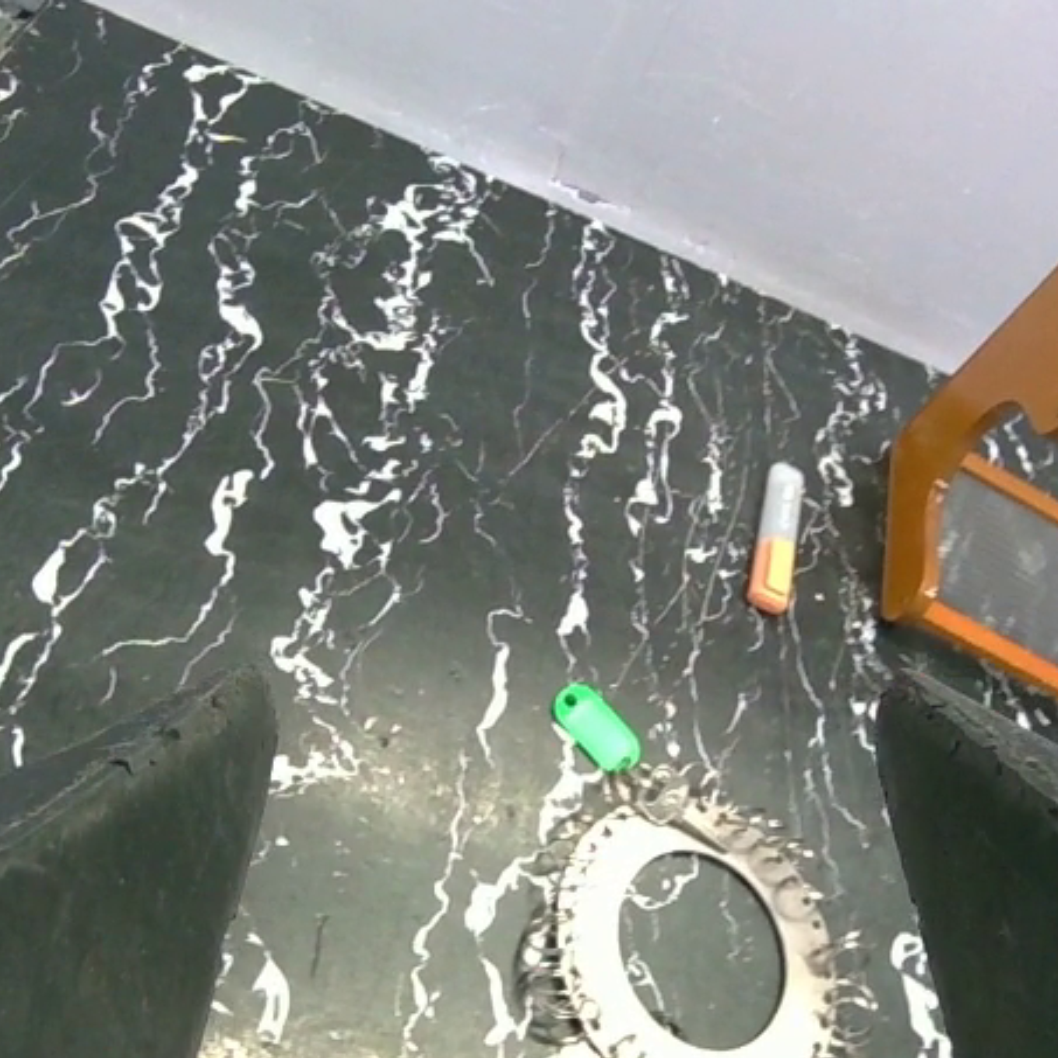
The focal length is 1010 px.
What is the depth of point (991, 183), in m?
0.730
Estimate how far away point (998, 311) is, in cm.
81.2
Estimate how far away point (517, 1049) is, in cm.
38.8
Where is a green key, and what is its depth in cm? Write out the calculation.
Pixel: (582, 711)
Endpoints: (561, 690), (629, 764)
Span in the image = sqrt((629 - 561)^2 + (764 - 690)^2) = 100 px
Real span: about 4.8 cm
Distance from the camera = focal length * real span / span in the image = 1010 * 4.8 / 100 = 48.5 cm
